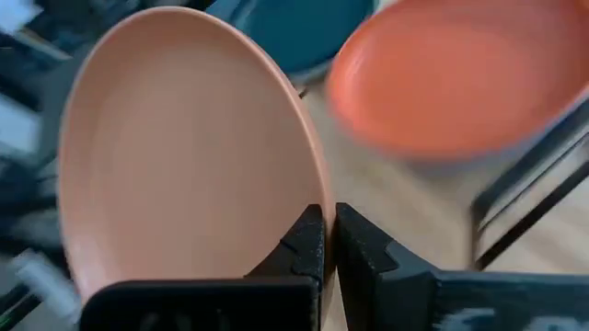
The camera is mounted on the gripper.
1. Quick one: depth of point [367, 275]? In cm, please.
~6.5 cm.
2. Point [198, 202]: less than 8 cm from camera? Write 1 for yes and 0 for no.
0
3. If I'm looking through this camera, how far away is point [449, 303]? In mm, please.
~36 mm.
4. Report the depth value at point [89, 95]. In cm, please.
~16.7 cm.
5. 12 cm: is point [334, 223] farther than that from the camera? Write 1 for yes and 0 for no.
0
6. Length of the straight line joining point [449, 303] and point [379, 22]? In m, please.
~0.313 m.
